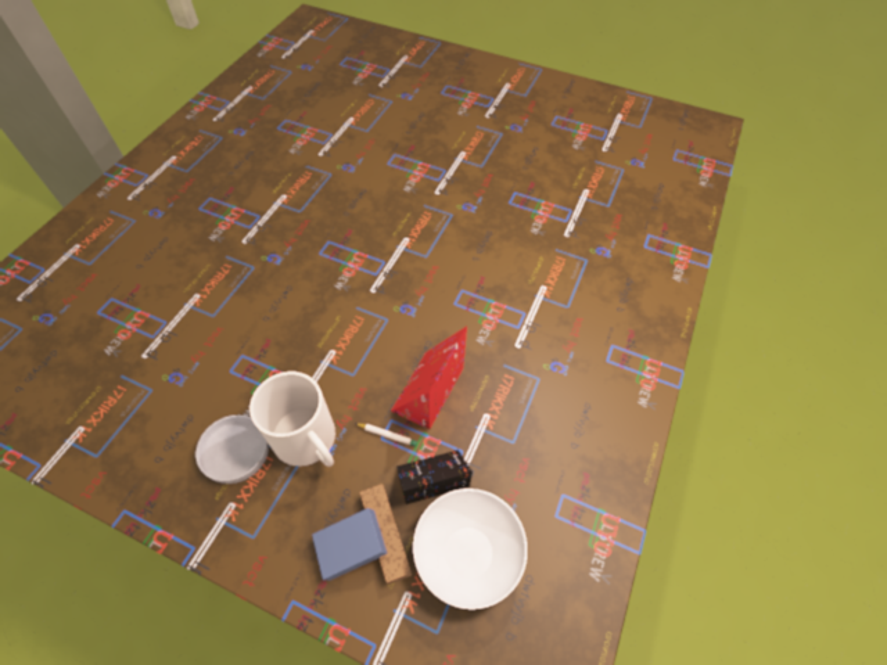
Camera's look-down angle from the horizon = 57°
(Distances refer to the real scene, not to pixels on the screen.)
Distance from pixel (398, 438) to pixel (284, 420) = 16.7 centimetres
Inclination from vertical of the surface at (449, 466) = 41°
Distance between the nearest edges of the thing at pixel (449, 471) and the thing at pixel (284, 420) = 8.7 centimetres
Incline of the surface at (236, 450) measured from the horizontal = 0°
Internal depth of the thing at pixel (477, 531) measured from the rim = 4.3 centimetres
